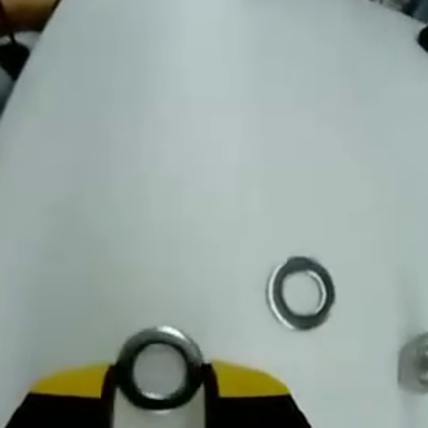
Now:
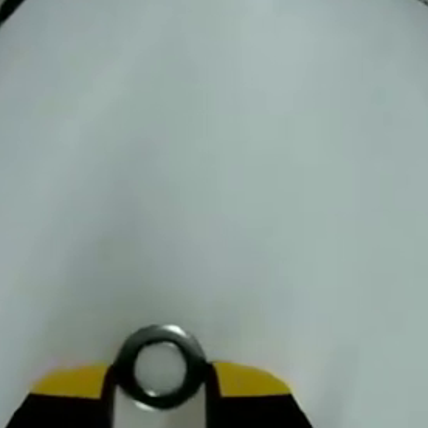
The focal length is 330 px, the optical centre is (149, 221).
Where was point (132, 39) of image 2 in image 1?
[157, 65]
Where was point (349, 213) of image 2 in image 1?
[364, 159]
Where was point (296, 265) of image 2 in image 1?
[348, 203]
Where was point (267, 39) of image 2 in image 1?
[257, 50]
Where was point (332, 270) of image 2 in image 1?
[371, 200]
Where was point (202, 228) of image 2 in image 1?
[277, 193]
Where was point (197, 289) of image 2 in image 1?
[292, 237]
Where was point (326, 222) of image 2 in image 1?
[353, 169]
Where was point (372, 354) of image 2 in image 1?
[421, 252]
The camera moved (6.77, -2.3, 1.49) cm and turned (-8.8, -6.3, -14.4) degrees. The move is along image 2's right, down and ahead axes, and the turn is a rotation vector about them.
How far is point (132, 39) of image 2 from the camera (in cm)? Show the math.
Match in image 1: (157, 65)
Lens distortion: too large to triangulate
Depth by eye ≈ 17.5 cm
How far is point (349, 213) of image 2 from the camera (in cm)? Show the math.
Match in image 1: (364, 159)
Lens distortion: too large to triangulate
Depth by eye ≈ 14.1 cm
